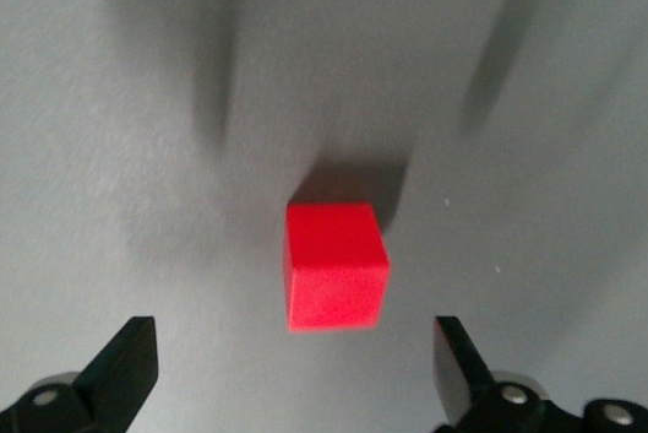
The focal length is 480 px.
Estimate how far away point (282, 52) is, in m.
0.160
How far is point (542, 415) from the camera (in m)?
0.098
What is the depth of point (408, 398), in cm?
30.7
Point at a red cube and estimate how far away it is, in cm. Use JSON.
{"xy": [336, 265], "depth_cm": 17.2}
